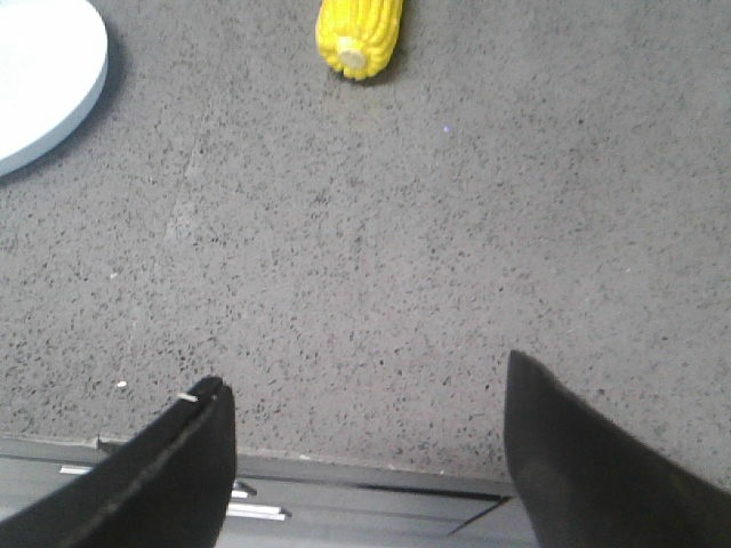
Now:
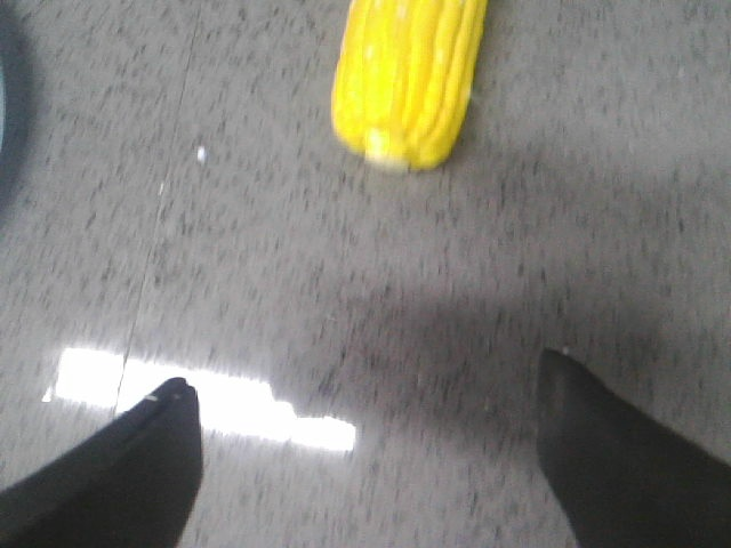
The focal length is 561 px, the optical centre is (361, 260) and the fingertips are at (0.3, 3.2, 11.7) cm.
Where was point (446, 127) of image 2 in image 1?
[384, 33]
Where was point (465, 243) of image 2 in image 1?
[408, 119]
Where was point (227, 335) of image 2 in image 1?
[250, 176]
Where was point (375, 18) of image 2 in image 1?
out of view
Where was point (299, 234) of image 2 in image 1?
[298, 122]
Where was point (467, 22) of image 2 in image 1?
out of view
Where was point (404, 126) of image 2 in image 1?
[359, 26]
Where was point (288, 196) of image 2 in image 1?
[289, 104]
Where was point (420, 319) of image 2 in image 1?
[383, 158]
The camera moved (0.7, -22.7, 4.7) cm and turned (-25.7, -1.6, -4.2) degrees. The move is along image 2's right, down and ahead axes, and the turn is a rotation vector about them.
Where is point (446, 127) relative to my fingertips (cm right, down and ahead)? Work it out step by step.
Match in image 1: (384, 33)
Lens distortion: small
Without the rotation = (384, 33) rotated by (25.7, 1.6, 4.2) degrees = (446, -354)
Parallax in y = -354 - 127 = -481 px
Pixels from centre = -354 - 260 = -614 px
Depth = (focal length * move down - pixels from centre * move ahead) / parallax = (561 * (-22.7) - (-614) * 4.7) / (-481) = (-12734.7 - (-2885.8)) / (-481) = -9848.9 / (-481) = 20.5 cm
Right of the camera = (x - centre x) * depth / focal length = (446 - 361) * 20.5 / 561 = 3.1 cm
Down from the camera = (y - centre y) * depth / focal length = (127 - 260) * 20.5 / 561 = -4.9 cm
Offset = (right, down, depth) - fingertips = (3.1, -4.9, 20.5) - (0.3, 3.2, 11.7) = (2.8, -8.1, 8.8) cm
Between the fingers? no
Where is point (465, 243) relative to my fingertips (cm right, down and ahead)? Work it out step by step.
Match in image 1: (408, 119)
Lens distortion: small
Without the rotation = (408, 119) rotated by (25.7, 1.6, 4.2) degrees = (462, -202)
Parallax in y = -202 - 243 = -445 px
Pixels from centre = -202 - 260 = -462 px
Depth = (focal length * move down - pixels from centre * move ahead) / parallax = (561 * (-22.7) - (-462) * 4.7) / (-445) = (-12734.7 - (-2171.4)) / (-445) = -10563.3 / (-445) = 23.7 cm
Right of the camera = (x - centre x) * depth / focal length = (465 - 361) * 23.7 / 561 = 4.4 cm
Down from the camera = (y - centre y) * depth / focal length = (243 - 260) * 23.7 / 561 = -0.7 cm
Offset = (right, down, depth) - fingertips = (4.4, -0.7, 23.7) - (0.3, 3.2, 11.7) = (4.1, -3.9, 12.0) cm
Between the fingers? no
